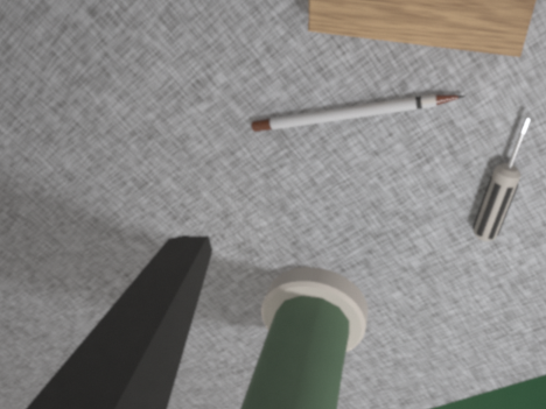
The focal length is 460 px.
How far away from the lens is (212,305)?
443mm

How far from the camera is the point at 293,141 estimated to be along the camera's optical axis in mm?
323

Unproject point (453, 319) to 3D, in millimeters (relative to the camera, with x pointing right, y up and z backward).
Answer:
(151, -98, -372)

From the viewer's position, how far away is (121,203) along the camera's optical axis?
40.1 cm

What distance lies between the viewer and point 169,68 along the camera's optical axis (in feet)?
1.05

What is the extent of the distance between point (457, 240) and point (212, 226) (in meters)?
0.19

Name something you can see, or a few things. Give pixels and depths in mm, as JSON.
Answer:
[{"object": "pen", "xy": [352, 112], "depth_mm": 289}, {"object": "screwdriver", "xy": [498, 195], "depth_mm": 280}]

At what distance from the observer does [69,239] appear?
443 millimetres

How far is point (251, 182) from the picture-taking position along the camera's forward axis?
0.35m

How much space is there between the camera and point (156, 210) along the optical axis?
39.5 cm

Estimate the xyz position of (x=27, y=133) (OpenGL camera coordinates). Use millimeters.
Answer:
(-181, 54, -387)

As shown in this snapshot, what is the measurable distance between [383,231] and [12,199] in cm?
31.2

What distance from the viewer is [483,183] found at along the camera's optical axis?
296mm
